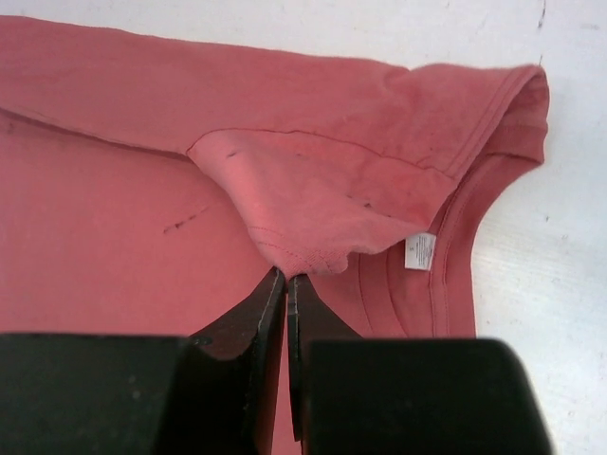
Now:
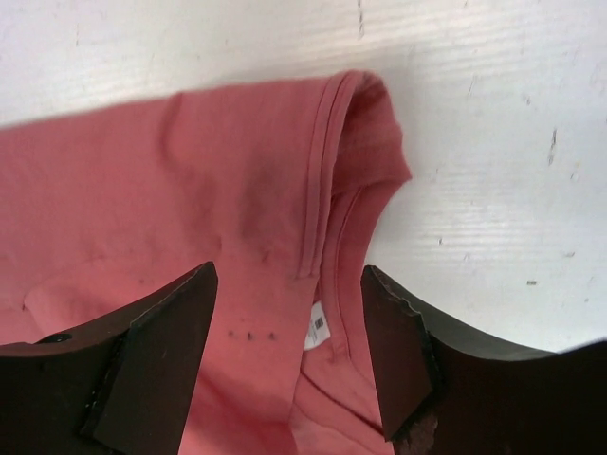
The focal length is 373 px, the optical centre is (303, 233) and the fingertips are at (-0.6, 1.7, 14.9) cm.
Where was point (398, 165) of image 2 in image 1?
[538, 149]
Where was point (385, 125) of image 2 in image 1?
[540, 116]
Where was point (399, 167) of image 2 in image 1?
[538, 151]
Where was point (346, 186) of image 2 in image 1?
[498, 149]
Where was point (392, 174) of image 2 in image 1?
[531, 154]
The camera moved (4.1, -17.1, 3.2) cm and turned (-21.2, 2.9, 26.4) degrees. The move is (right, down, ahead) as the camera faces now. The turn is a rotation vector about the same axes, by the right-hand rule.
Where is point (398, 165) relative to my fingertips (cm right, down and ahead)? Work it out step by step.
Same point in image 1: (538, 149)
Lens distortion: small
With the camera's turn undone = (538, 149) rotated by (21.2, -2.9, -26.4) degrees = (455, -129)
Parallax in y = -129 - 165 = -294 px
Pixels from centre = -129 - 233 = -362 px
Depth = (focal length * move down - pixels from centre * move ahead) / parallax = (373 * (-17.1) - (-362) * 3.2) / (-294) = (-6378.3 - (-1158.4)) / (-294) = -5219.9 / (-294) = 17.8 cm
Right of the camera = (x - centre x) * depth / focal length = (398 - 303) * 17.8 / 373 = 4.5 cm
Down from the camera = (y - centre y) * depth / focal length = (165 - 233) * 17.8 / 373 = -3.2 cm
From the fingertips = (right, down, depth) - fingertips = (4.5, -3.2, 17.8) - (-0.6, 1.7, 14.9) = (5.1, -4.9, 2.9) cm
Between the fingers? no
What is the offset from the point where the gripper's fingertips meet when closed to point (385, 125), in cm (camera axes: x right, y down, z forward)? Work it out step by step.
Same point in image 1: (540, 116)
Lens distortion: small
With the camera's turn undone = (540, 116) rotated by (21.2, -2.9, -26.4) degrees = (446, -179)
Parallax in y = -179 - 125 = -304 px
Pixels from centre = -179 - 233 = -412 px
Depth = (focal length * move down - pixels from centre * move ahead) / parallax = (373 * (-17.1) - (-412) * 3.2) / (-304) = (-6378.3 - (-1318.4)) / (-304) = -5059.9 / (-304) = 16.6 cm
Right of the camera = (x - centre x) * depth / focal length = (385 - 303) * 16.6 / 373 = 3.6 cm
Down from the camera = (y - centre y) * depth / focal length = (125 - 233) * 16.6 / 373 = -4.8 cm
From the fingertips = (right, down, depth) - fingertips = (3.6, -4.8, 16.6) - (-0.6, 1.7, 14.9) = (4.2, -6.5, 1.7) cm
Between the fingers? no
